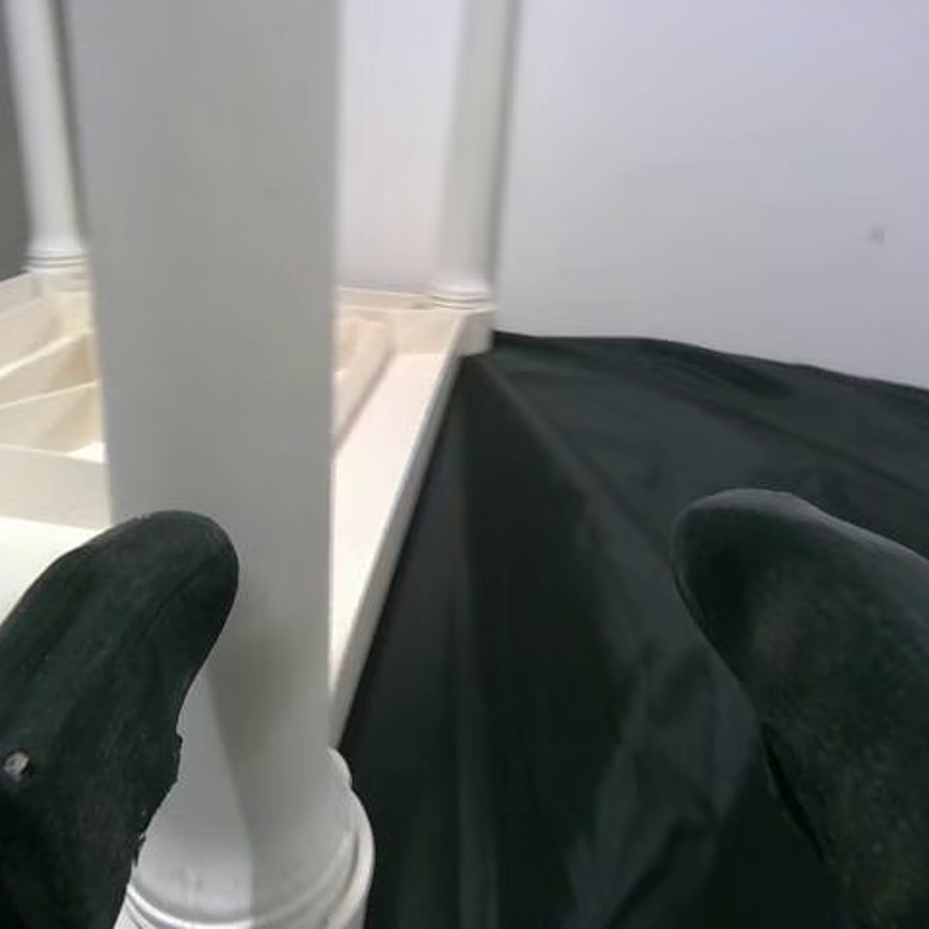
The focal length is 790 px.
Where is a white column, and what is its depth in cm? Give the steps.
Location: (463, 279)
Edge pixels: (448, 150), (504, 156)
Size in pixels = sqrt((504 - 448)**2 + (156 - 150)**2) = 56 px
Actual size ~ 3.7 cm
Distance from the camera = focal length * actual size / size in pixels = 790 * 3.7 / 56 = 52.2 cm
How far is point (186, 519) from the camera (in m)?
0.093
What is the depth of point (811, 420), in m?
0.505
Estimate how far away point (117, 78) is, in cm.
9.7
